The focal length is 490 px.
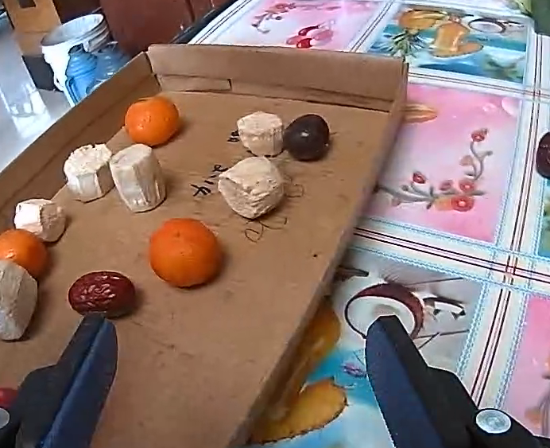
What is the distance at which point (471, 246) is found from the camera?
0.709 ft

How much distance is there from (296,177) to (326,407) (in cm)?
13.1

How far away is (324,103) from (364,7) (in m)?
0.175

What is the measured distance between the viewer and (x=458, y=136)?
272 mm

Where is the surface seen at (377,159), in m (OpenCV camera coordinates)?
(0.051, -0.032, 0.239)

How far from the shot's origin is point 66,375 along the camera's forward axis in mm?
87

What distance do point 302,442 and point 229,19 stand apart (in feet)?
1.300

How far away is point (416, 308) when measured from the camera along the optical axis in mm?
199

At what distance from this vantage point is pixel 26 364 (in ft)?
0.668

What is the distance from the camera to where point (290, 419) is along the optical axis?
0.574ft

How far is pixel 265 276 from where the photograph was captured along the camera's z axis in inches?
8.74

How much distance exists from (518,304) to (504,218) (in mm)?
52

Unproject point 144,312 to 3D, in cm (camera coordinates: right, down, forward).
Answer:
(-6.0, 4.1, 21.6)

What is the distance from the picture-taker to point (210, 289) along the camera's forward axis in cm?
22.0

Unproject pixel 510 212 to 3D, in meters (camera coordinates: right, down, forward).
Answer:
(0.119, -0.005, 0.226)

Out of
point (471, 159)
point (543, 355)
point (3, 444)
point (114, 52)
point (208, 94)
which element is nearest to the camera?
point (3, 444)

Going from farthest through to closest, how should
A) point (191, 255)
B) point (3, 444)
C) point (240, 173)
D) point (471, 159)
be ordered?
1. point (471, 159)
2. point (240, 173)
3. point (191, 255)
4. point (3, 444)

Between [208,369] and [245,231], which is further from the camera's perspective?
[245,231]

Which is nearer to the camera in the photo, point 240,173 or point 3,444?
point 3,444

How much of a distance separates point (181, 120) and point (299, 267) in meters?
0.157

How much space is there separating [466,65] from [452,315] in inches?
8.25

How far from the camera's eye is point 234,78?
33.6 cm

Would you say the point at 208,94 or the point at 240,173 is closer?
the point at 240,173
